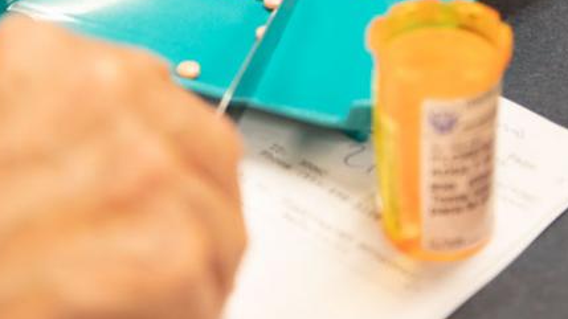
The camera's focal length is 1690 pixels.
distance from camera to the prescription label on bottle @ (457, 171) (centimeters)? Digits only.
45.1
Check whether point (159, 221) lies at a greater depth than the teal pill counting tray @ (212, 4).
No.
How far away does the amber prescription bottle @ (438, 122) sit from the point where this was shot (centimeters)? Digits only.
44.3
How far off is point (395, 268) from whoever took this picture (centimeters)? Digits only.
47.5
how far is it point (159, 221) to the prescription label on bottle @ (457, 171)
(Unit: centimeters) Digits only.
9.0
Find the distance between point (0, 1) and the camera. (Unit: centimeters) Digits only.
56.0
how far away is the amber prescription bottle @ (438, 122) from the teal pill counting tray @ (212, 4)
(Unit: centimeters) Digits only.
13.3
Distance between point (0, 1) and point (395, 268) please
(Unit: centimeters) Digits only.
16.8
